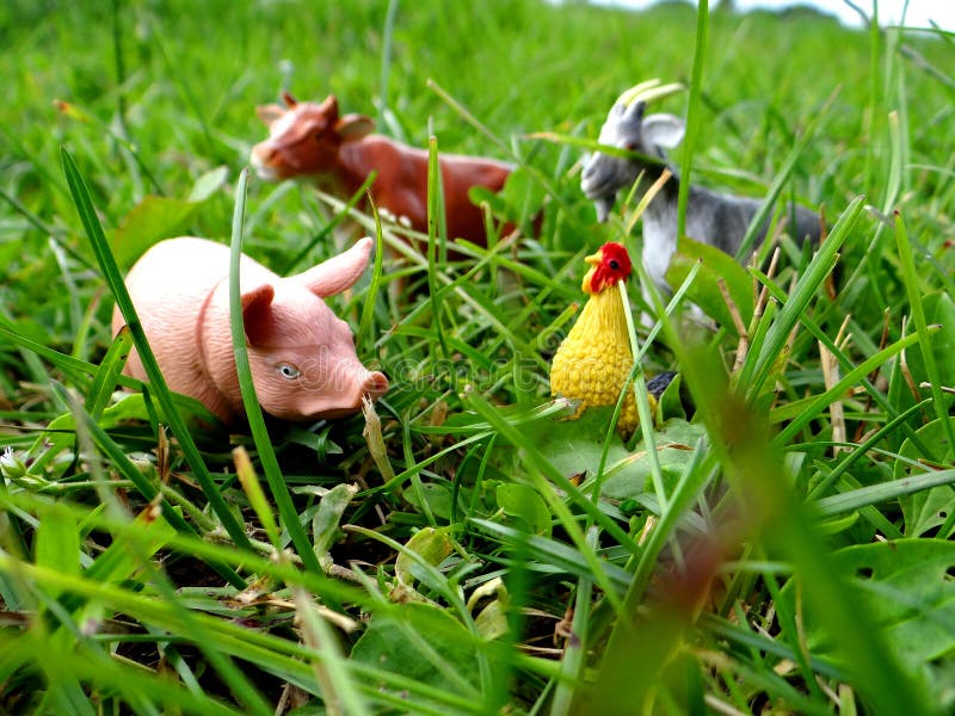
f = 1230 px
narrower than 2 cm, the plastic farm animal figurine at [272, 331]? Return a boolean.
False
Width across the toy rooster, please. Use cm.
It measures about 2.1 cm.
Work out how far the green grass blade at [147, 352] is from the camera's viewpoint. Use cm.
It's 20.5 cm away.
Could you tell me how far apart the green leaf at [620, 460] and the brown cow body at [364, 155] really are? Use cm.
About 15.2 cm, straight-line.
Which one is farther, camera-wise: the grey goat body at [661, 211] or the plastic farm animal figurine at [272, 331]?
My answer is the grey goat body.
